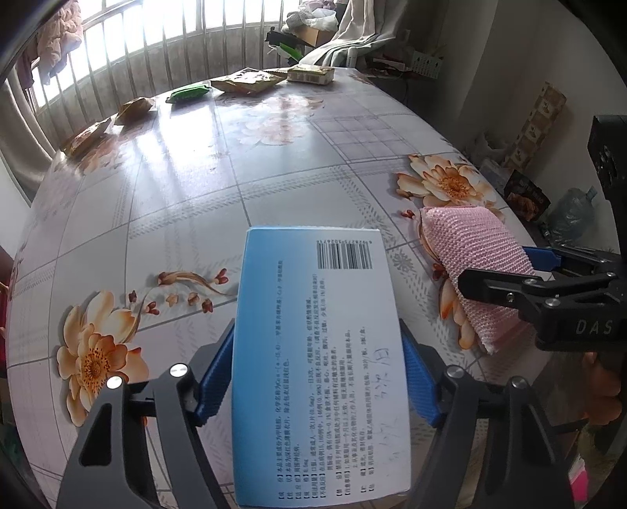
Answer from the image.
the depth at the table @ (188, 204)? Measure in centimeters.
16.9

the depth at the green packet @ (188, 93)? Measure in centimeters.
27.9

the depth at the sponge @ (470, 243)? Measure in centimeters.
13.1

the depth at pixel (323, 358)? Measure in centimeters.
9.1

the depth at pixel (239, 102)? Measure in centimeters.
28.2

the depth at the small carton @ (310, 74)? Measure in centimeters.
32.6

